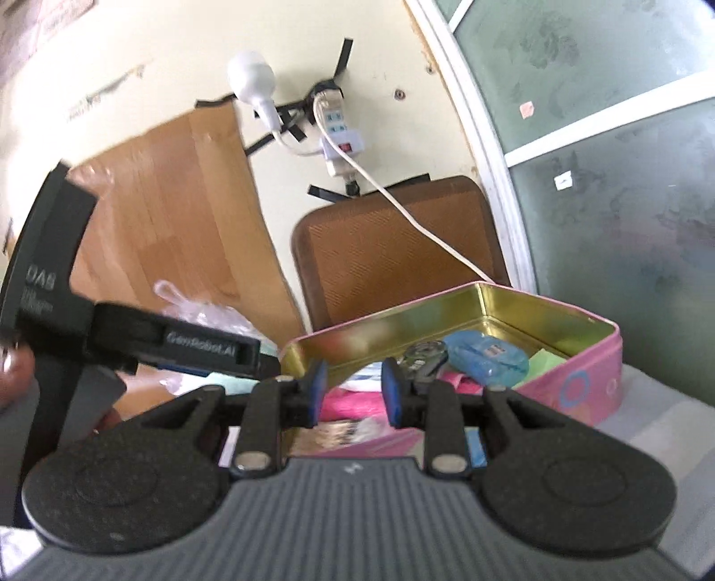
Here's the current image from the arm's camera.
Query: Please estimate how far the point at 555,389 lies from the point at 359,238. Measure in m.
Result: 0.415 m
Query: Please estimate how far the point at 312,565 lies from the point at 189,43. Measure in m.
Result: 0.780 m
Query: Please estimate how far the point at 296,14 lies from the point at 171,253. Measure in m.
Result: 0.539 m
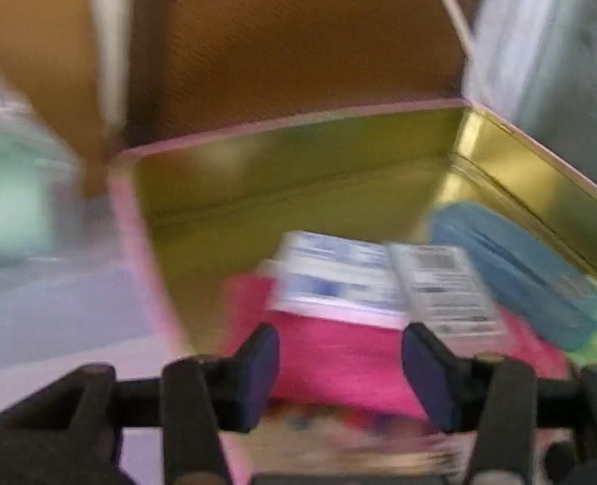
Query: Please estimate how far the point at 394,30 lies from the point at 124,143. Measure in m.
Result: 0.261 m
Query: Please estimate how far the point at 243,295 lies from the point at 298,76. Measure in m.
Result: 0.216 m
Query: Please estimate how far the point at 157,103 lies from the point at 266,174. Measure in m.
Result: 0.109 m
